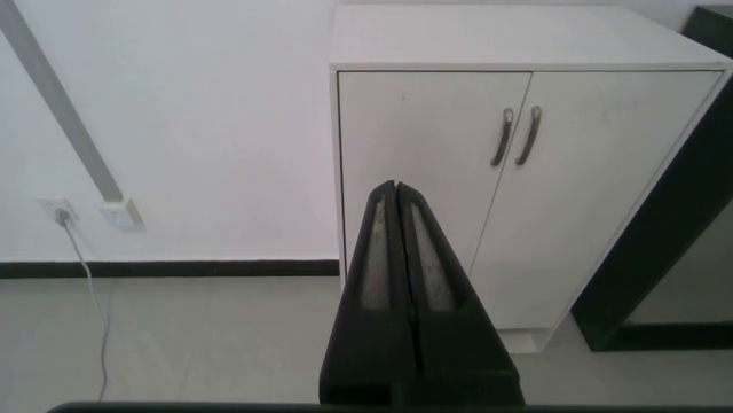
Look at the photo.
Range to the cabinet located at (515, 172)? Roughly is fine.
0.63 m
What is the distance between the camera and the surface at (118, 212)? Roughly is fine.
1.03 m
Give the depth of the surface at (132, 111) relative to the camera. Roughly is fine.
0.86 m
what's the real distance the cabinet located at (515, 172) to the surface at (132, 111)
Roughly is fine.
0.84 m
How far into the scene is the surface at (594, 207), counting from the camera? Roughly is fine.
0.69 m
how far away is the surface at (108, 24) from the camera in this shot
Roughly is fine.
0.74 m
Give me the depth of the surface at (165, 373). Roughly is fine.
1.04 m
